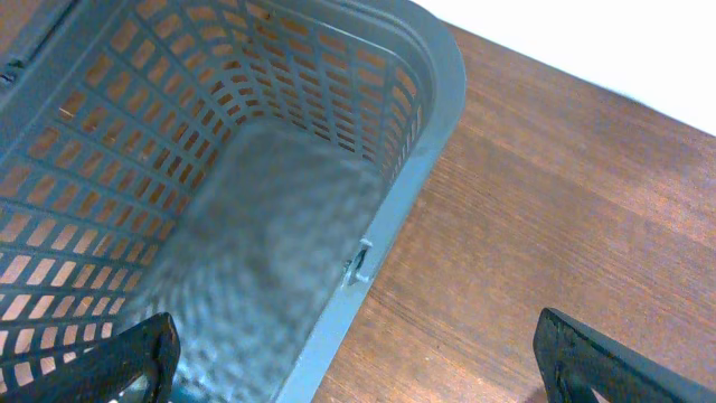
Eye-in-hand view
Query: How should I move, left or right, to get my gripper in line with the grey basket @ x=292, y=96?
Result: The grey basket lies to the gripper's left.
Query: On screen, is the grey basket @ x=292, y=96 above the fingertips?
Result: Yes.
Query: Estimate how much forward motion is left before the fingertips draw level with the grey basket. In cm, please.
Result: The fingertips would come level with the grey basket after a forward move of 35.9 centimeters.
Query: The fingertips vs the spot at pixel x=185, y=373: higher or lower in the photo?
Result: The fingertips are higher in the photo.
